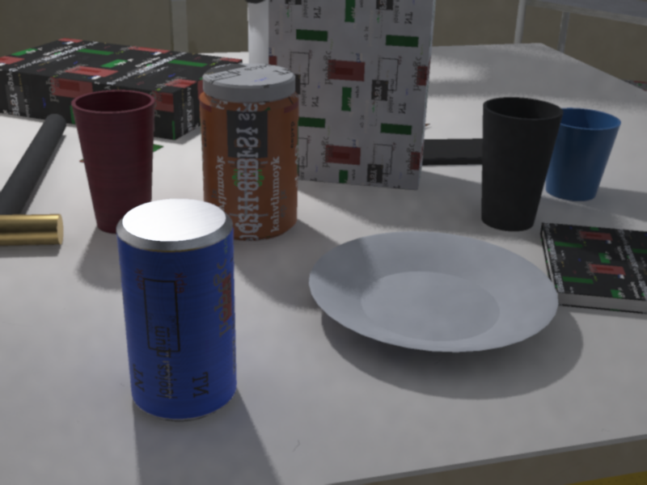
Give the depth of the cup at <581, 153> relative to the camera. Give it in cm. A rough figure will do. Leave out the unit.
80

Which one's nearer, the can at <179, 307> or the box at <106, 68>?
can

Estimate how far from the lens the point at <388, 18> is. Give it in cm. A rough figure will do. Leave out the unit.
77

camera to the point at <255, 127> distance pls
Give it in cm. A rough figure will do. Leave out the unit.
68

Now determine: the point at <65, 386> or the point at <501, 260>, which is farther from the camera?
point at <501, 260>

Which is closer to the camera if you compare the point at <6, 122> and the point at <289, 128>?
point at <289, 128>

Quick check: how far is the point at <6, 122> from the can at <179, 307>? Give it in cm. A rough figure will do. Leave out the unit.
66

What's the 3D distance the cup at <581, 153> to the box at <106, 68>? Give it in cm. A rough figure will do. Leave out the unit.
59

